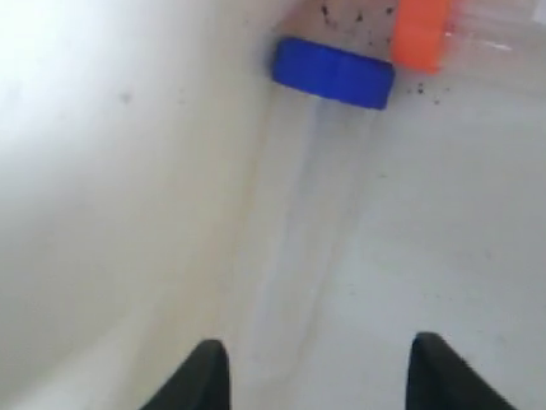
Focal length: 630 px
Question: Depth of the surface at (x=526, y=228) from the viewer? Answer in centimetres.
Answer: 17.9 centimetres

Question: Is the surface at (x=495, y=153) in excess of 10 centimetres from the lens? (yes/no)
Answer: Yes

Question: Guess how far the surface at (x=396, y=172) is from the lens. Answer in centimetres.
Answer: 19.1 centimetres

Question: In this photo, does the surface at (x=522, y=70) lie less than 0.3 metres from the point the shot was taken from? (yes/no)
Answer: Yes

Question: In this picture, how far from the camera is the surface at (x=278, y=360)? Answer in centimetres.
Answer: 20.9 centimetres

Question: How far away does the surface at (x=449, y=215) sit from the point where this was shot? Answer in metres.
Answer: 0.187 metres

